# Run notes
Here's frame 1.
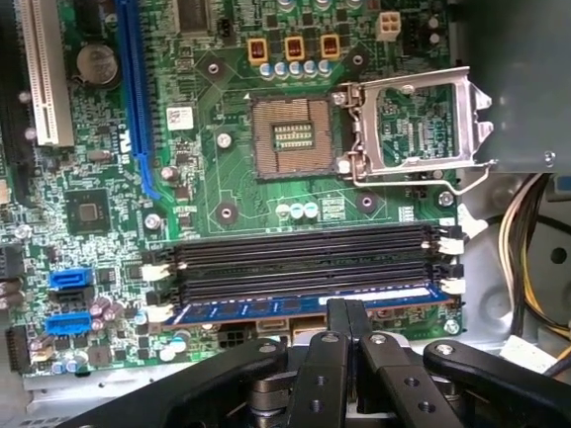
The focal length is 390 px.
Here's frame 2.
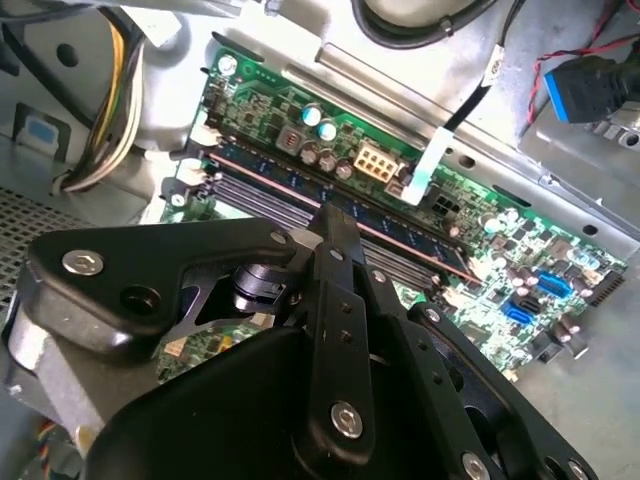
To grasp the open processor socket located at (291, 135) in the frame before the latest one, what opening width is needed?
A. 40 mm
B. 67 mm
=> A.
